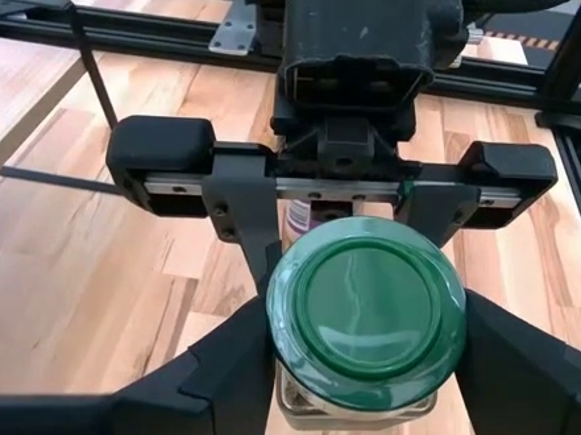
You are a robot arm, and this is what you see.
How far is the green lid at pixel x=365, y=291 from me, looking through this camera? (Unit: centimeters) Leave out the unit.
9.2

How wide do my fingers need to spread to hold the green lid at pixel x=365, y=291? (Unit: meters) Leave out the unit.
0.041

